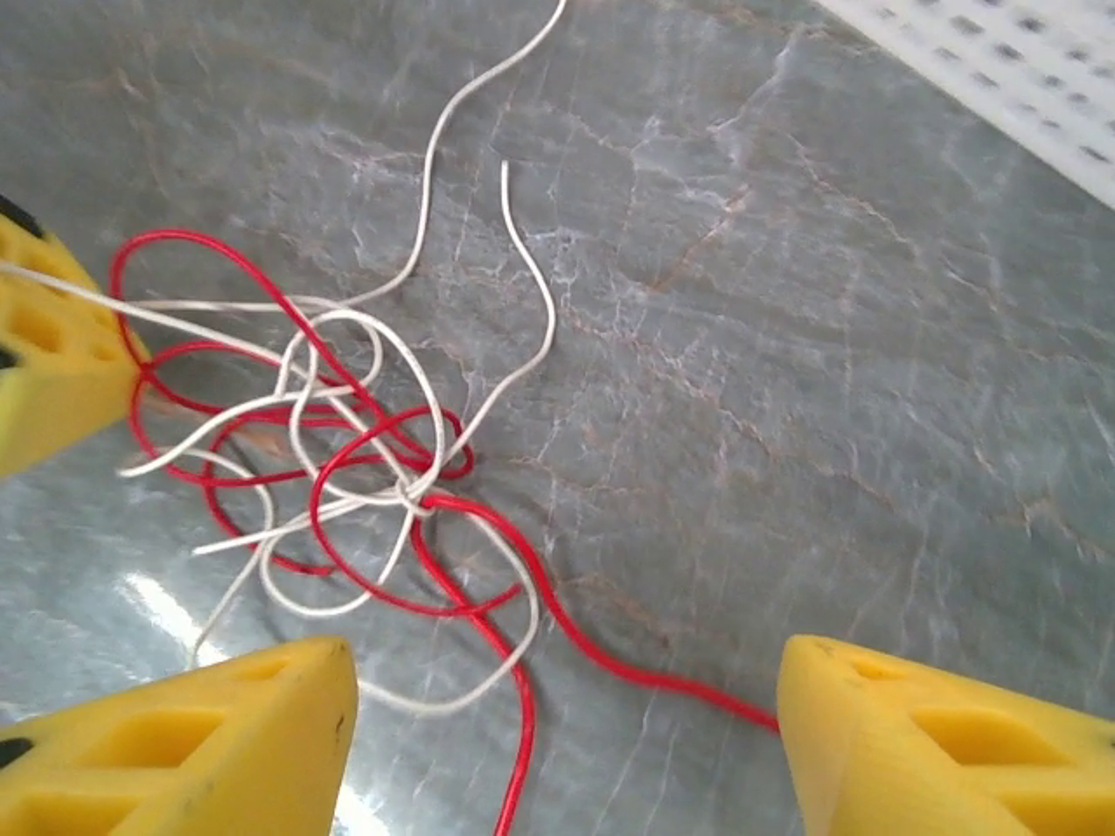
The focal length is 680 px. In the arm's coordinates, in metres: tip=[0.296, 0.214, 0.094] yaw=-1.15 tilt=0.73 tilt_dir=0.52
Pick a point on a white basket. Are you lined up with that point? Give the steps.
White basket: at (1028, 65)
Where the gripper would land if lowered vertically: (594, 639)
Error right in the picture ≈ 0.102 m
Error up in the picture ≈ 0.124 m
Picture right, in the arm's axes = (cos(yaw), sin(yaw)) = (cos(-1.15), sin(-1.15)) = (0.408, -0.913)
Picture up, in the arm's axes = (-sin(yaw), cos(yaw)) = (0.913, 0.408)
Move = error right · picture right + error up · picture up = 0.102 · (0.408, -0.913) + 0.124 · (0.913, 0.408) = (0.155, -0.043) m
New position = tip + move = (0.296, 0.214) + (0.155, -0.043) = (0.451, 0.171) m
Distance to move = √(0.155² + (-0.043)²) = 0.161 m
Lined up (within 0.02 m)? 0.161 ≥ 0.02, so no
